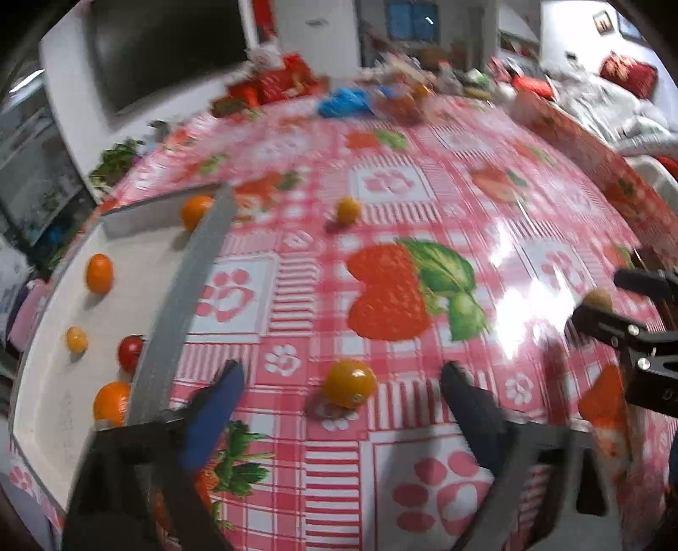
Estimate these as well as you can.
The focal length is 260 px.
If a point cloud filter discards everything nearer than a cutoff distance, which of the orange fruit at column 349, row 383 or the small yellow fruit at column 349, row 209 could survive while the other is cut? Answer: The small yellow fruit.
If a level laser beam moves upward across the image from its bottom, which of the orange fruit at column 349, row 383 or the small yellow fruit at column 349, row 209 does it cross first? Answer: The orange fruit.
